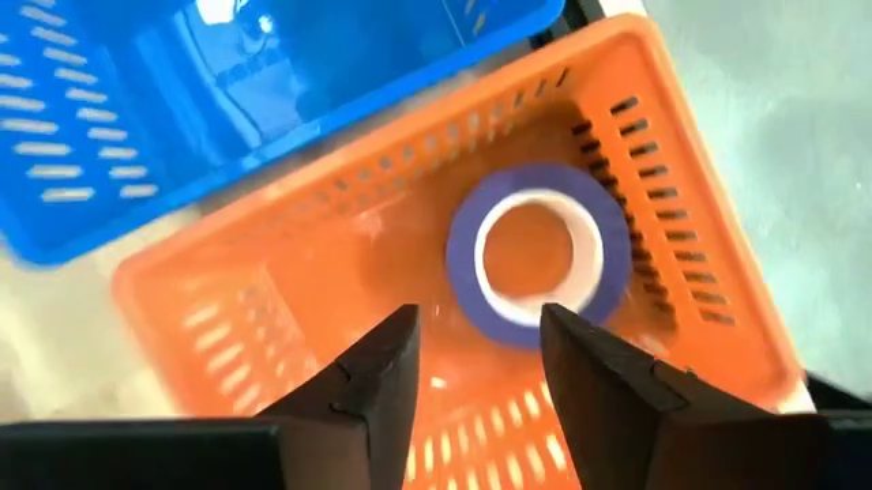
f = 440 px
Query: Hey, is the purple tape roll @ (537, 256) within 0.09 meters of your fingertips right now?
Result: Yes
